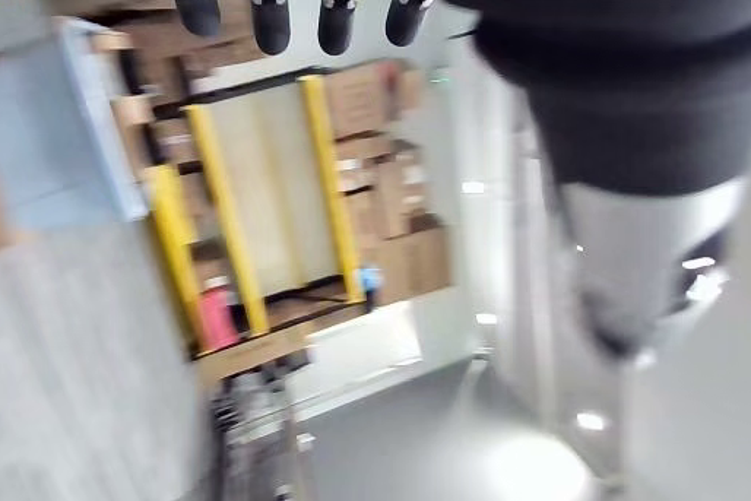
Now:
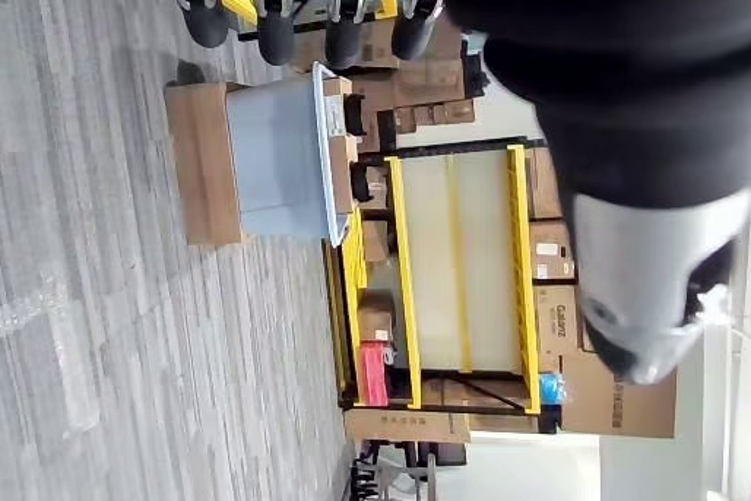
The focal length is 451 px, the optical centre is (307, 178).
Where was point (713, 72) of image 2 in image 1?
on the gripper
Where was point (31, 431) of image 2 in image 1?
out of view
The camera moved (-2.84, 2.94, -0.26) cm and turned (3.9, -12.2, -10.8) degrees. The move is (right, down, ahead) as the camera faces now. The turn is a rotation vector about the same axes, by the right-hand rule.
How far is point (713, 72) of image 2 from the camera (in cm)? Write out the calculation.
In image 1: it moves with the camera, so can't triangulate
Depth ≈ 7.5 cm
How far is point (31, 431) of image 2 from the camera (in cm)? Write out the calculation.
In image 1: out of view, so can't triangulate
Depth ≈ 80.2 cm
